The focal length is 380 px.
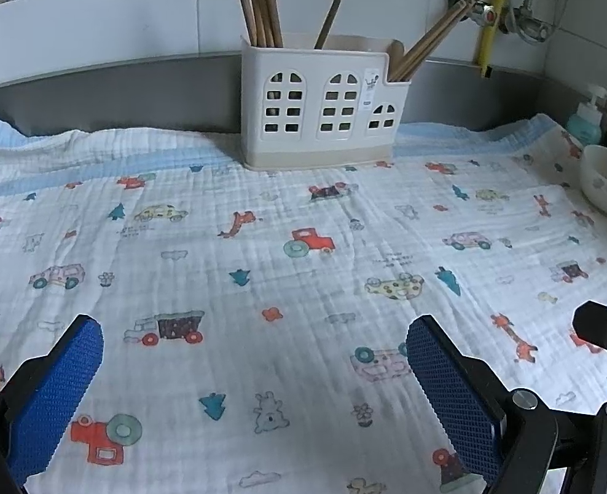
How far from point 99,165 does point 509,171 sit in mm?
542

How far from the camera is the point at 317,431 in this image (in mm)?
205

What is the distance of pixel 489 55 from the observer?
1.692 ft

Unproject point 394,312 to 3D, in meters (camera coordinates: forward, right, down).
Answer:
(0.280, 0.070, 0.050)

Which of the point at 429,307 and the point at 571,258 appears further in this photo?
the point at 571,258

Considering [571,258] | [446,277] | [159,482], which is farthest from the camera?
[571,258]

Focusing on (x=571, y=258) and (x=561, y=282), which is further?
(x=571, y=258)

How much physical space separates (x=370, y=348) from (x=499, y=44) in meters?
0.57

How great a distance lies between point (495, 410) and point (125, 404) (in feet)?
0.68

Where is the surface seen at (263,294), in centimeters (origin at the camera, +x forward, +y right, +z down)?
(28.1, -3.0, 3.6)

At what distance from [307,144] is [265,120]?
5.8cm

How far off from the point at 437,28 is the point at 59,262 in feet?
1.36

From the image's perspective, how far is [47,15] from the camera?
0.31 m

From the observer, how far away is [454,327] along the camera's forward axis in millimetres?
271

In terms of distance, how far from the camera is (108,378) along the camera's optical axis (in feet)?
0.69

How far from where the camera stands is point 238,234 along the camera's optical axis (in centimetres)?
33.1

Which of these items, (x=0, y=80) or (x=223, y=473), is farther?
(x=0, y=80)

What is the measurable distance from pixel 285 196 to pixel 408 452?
26.7cm

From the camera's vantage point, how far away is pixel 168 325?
24.8 centimetres

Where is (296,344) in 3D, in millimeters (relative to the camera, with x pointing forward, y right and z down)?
(252, -4, 66)

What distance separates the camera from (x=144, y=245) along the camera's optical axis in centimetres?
30.5

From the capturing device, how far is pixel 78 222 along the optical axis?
316 millimetres

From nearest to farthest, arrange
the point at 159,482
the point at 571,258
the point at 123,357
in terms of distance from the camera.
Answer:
1. the point at 159,482
2. the point at 123,357
3. the point at 571,258
